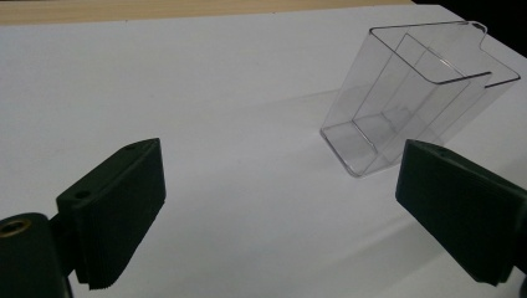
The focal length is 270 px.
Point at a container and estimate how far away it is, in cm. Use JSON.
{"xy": [410, 98], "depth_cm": 16.7}
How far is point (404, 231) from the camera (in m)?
0.21
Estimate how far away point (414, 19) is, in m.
0.48
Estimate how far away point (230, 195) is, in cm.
20.1
